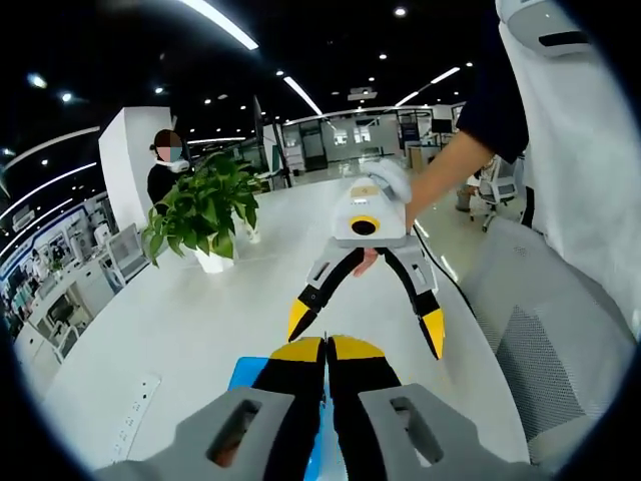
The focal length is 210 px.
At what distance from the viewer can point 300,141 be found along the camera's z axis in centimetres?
526.9

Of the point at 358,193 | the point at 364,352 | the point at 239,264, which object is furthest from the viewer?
the point at 239,264

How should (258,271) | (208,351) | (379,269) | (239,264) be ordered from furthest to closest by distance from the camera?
(239,264) → (258,271) → (379,269) → (208,351)

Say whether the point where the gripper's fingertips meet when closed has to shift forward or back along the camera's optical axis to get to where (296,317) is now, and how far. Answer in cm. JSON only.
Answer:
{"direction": "forward", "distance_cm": 10.7}

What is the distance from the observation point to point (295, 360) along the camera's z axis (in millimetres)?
82

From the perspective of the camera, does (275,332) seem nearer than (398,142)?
Yes

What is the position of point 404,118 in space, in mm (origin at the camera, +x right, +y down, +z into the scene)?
(2244, -3479, 4983)

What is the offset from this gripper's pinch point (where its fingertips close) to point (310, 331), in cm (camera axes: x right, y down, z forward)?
(-2.8, 9.8, 23.0)

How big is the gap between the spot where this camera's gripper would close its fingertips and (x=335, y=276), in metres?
0.126

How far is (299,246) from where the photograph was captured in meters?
0.669

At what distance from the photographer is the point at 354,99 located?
4773 millimetres

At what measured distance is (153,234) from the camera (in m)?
0.430

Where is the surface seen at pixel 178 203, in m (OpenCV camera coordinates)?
(-0.384, -0.099, 0.455)

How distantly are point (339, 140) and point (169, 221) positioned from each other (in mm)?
5583

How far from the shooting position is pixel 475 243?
1917mm

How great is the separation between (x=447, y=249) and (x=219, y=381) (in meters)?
2.248

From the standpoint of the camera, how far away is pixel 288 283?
491 millimetres

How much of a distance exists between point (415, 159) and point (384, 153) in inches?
35.62

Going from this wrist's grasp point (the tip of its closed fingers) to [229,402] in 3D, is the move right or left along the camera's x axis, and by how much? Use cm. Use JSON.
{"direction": "left", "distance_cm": 3.2}

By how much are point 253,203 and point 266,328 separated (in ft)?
1.162

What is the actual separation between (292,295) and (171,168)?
1263 mm

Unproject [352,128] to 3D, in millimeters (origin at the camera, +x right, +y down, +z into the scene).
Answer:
(737, -3067, 5164)

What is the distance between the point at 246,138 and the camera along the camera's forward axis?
484.0cm

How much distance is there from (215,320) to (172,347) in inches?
4.95

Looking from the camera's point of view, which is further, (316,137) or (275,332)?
(316,137)

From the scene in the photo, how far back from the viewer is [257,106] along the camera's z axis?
147.4 centimetres

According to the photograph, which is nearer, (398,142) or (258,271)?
(258,271)
